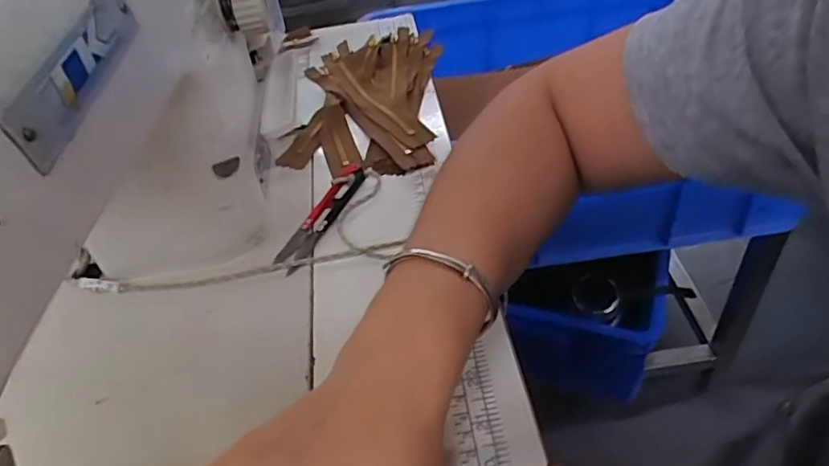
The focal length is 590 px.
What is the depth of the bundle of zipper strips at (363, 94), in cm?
52.8
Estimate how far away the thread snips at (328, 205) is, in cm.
41.9
